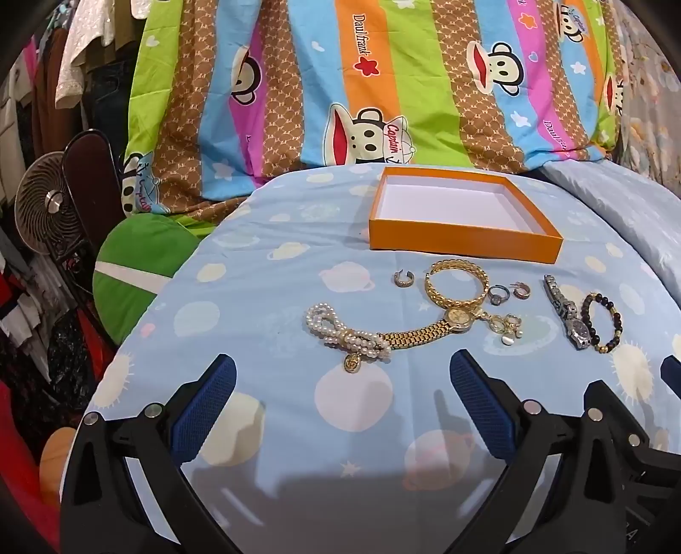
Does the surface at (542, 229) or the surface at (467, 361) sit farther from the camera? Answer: the surface at (542, 229)
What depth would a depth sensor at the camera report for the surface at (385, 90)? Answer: 20.5 inches
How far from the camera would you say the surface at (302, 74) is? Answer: 20.2 inches
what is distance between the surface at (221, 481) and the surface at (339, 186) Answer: 16.2 inches
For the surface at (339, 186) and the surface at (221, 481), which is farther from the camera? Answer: the surface at (339, 186)
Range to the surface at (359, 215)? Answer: 12.8 inches
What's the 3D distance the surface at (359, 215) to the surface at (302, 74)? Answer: 19.2 inches
